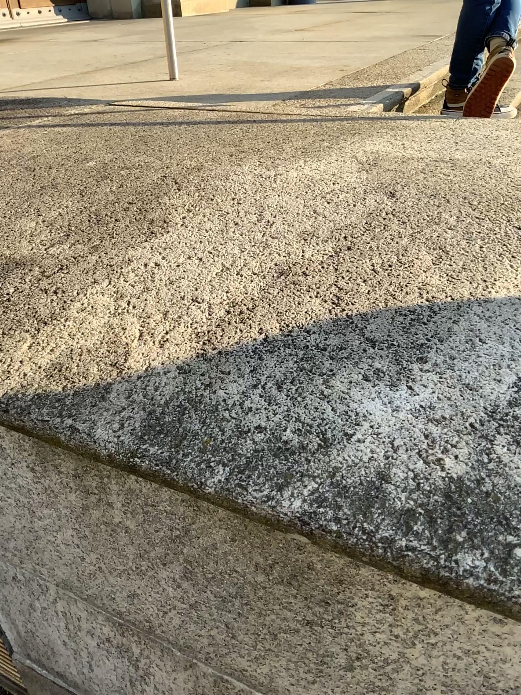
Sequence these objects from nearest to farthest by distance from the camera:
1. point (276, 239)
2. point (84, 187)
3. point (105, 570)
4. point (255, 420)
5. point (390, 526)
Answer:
point (390, 526)
point (255, 420)
point (276, 239)
point (105, 570)
point (84, 187)

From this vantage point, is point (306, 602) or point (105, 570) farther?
point (105, 570)

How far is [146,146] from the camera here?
4.51 ft

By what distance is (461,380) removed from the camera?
0.55 meters

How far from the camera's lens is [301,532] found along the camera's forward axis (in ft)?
1.51

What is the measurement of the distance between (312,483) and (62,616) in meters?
0.89

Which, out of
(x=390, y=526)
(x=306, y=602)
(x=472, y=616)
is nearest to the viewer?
(x=390, y=526)

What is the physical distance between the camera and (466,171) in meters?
1.08

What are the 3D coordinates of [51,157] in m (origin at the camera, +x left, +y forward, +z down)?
(0.48, 1.32, -0.42)

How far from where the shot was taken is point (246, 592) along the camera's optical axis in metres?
0.75

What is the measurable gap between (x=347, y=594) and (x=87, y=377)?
14.7 inches

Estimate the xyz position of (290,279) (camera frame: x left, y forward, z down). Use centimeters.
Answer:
(-4, 74, -8)

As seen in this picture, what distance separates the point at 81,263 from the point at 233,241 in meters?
0.22

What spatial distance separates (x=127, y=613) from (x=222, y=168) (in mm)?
845

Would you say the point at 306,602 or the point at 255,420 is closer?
the point at 255,420

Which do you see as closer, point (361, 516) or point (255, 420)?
point (361, 516)

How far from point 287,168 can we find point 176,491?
0.77 m

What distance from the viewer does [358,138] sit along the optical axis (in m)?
1.36

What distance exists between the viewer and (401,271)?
737 mm

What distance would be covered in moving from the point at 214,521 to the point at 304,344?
25 cm

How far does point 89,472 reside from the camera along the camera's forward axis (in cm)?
78

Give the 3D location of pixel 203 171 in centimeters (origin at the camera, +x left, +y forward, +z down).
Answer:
(11, 116, -34)

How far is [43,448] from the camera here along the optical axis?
0.81 metres
